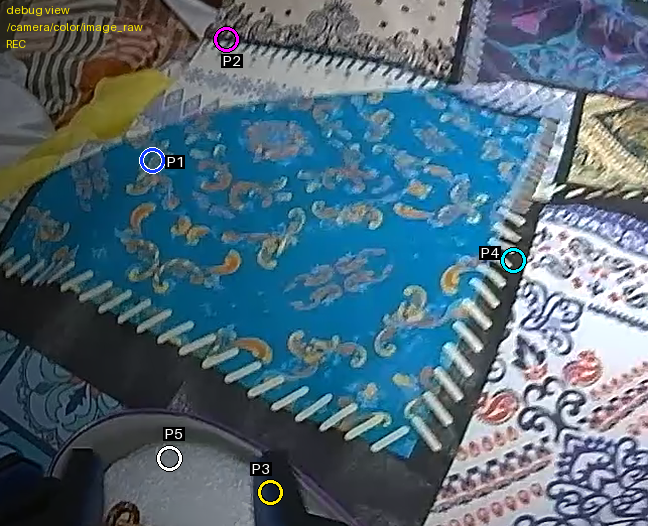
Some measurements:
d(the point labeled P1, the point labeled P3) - 21.1 centimeters
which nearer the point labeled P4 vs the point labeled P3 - the point labeled P3
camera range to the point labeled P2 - 52.6 centimeters
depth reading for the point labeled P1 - 28.3 centimeters
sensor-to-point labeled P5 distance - 18.4 centimeters
